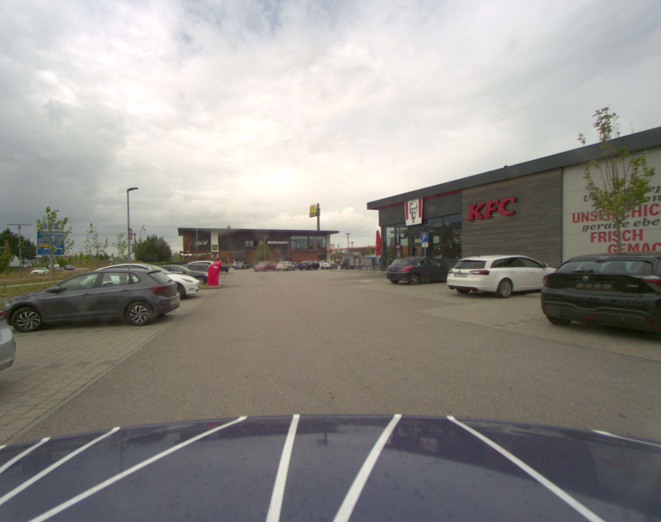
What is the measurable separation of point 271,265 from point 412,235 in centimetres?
2404

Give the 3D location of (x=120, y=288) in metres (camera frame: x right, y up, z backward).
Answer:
(-5.96, -0.77, -7.80)

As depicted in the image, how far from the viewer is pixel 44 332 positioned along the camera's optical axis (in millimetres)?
6925

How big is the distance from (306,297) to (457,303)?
573 cm

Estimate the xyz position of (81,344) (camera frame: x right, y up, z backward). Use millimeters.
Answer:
(-5388, -1793, -5834)

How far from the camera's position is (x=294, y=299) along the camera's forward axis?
12.4m

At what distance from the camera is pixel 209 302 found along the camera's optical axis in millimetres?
11616

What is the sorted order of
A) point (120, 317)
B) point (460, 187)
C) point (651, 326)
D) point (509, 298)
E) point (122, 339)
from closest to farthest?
point (651, 326) < point (122, 339) < point (120, 317) < point (509, 298) < point (460, 187)

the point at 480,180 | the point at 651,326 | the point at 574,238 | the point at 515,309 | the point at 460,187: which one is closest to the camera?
the point at 651,326

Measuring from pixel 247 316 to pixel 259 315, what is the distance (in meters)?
0.38

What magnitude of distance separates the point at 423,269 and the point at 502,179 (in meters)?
6.97

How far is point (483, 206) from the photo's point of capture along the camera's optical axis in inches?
746

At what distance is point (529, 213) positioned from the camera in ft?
55.5

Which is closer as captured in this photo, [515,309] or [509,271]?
[515,309]

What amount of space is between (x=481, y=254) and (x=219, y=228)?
6071 cm

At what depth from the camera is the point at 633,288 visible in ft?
17.7

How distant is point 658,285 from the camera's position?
5412 millimetres

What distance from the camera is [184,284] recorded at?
38.5ft

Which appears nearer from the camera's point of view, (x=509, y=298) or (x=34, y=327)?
(x=34, y=327)

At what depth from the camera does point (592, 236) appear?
14713 millimetres

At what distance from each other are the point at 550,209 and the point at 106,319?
18.9 metres

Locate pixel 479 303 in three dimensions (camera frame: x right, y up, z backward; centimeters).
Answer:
(489, -145, -1076)
